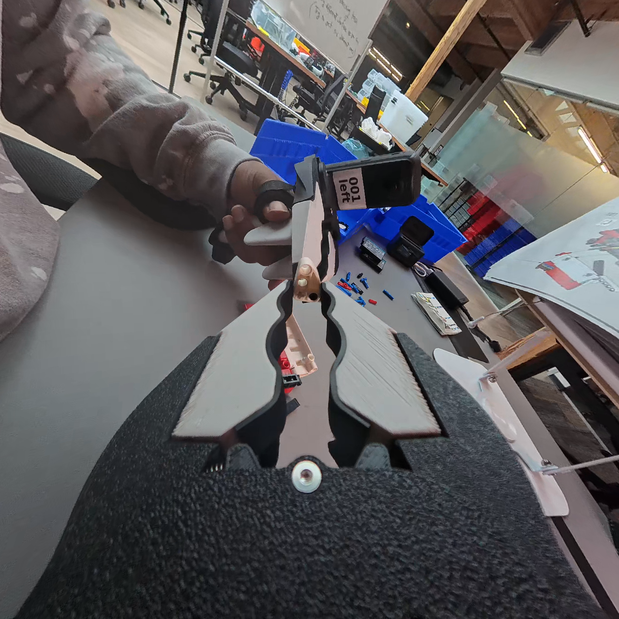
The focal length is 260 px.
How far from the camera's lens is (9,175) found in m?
0.187

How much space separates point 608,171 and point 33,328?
5174mm

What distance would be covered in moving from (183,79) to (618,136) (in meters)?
5.193

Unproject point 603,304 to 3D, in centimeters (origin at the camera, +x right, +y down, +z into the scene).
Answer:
(30.1, -0.5, 26.6)

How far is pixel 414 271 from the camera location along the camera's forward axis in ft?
2.094

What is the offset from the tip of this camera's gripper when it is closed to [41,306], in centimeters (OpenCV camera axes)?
(-18.2, 1.2, 2.4)

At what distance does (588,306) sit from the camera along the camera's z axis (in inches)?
10.66

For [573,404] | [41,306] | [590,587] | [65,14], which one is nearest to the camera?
[41,306]

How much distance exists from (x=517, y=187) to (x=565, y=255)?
5.109 meters

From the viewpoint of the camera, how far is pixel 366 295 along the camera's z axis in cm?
43.4

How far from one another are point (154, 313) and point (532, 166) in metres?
5.589

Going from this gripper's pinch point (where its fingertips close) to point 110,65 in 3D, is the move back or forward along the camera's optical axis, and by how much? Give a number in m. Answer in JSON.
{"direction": "forward", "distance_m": 0.089}

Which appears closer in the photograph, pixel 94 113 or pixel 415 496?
pixel 415 496

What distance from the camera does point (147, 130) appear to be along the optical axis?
0.247m

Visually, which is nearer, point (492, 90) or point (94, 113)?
point (94, 113)

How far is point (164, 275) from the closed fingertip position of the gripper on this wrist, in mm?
167

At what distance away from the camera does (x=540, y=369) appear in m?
1.698

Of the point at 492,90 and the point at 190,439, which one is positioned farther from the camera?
the point at 492,90

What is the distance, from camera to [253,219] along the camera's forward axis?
0.239m

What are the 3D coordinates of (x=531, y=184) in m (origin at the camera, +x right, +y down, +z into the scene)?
(3.335, -1.874, 3.896)

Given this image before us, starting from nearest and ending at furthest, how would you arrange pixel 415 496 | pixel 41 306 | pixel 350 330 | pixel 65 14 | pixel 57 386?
pixel 415 496
pixel 350 330
pixel 57 386
pixel 41 306
pixel 65 14

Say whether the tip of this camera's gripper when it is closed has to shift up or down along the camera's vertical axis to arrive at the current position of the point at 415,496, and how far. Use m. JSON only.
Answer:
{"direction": "down", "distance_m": 0.050}

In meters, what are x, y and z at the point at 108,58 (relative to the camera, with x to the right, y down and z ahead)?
(-0.191, -0.238, 0.247)

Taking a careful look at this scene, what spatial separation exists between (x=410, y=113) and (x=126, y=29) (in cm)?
358.4

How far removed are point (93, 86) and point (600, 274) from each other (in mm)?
549

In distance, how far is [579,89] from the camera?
11.669ft

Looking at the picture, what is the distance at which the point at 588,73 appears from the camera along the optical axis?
3511 mm
